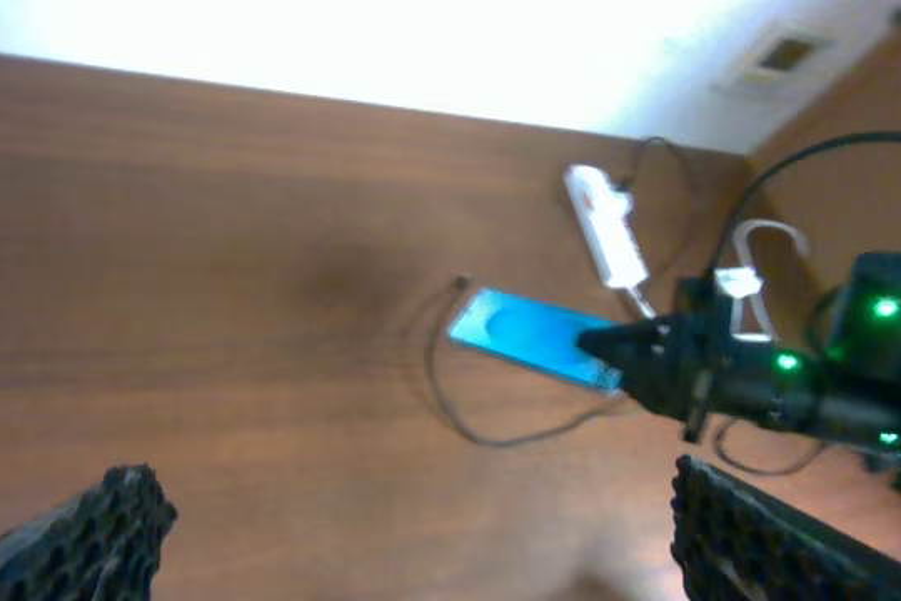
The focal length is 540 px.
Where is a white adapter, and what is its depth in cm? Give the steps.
Location: (599, 201)
Opposite edges: (584, 233), (624, 218)
Apparent size = sqrt((624 - 584)^2 + (233 - 218)^2) = 43 px
Actual size ≈ 6.5 cm
Distance from the camera = focal length * actual size / apparent size = 540 * 6.5 / 43 = 81.6 cm
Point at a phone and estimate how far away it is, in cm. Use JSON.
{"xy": [511, 326], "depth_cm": 45.9}
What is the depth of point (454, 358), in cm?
63.4
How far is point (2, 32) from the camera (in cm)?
61.3
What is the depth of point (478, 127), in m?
0.834
